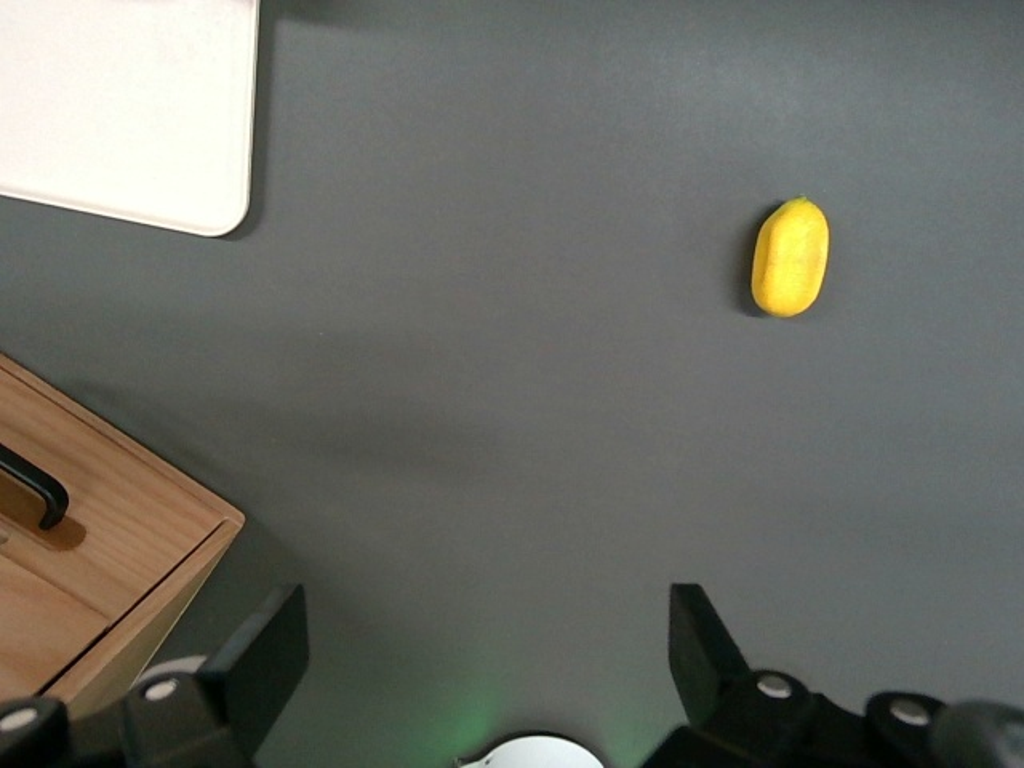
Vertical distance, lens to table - 49.6 cm.
